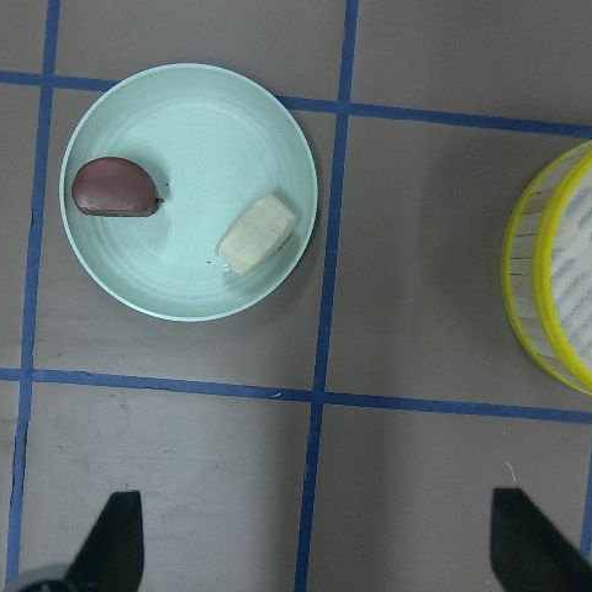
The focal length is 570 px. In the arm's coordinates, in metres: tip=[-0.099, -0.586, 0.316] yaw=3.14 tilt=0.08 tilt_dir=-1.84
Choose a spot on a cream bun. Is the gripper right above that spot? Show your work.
Cream bun: pixel (257, 233)
Spot straight below the gripper: (275, 357)
Offset right in the image ≈ -0.014 m
Offset up in the image ≈ 0.099 m
Image right, in the arm's axes = (cos(yaw), sin(yaw)) = (cos(3.14), sin(3.14)) = (-1.000, 0.002)
Image up, in the arm's axes = (-sin(yaw), cos(yaw)) = (-0.002, -1.000)
Move = offset right × image right + offset up × image up = -0.014 × (-1.000, 0.002) + 0.099 × (-0.002, -1.000) = (0.014, -0.099) m
Goal = tip + move = (-0.099, -0.586) + (0.014, -0.099) = (-0.085, -0.685) m
Distance to move = √(0.014² + (-0.099)²) = 0.100 m
Lined up (within 0.02 m)? 0.100 ≥ 0.02, so no
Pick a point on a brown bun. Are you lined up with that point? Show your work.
Brown bun: pixel (117, 189)
Spot straight below the gripper: (275, 357)
Offset right in the image ≈ -0.118 m
Offset up in the image ≈ 0.134 m
Image right, in the arm's axes = (cos(yaw), sin(yaw)) = (cos(3.14), sin(3.14)) = (-1.000, 0.002)
Image up, in the arm's axes = (-sin(yaw), cos(yaw)) = (-0.002, -1.000)
Move = offset right × image right + offset up × image up = -0.118 × (-1.000, 0.002) + 0.134 × (-0.002, -1.000) = (0.118, -0.134) m
Goal = tip + move = (-0.099, -0.586) + (0.118, -0.134) = (0.019, -0.720) m
Distance to move = √(0.118² + (-0.134)²) = 0.179 m
Lined up (within 0.02 m)? 0.179 ≥ 0.02, so no
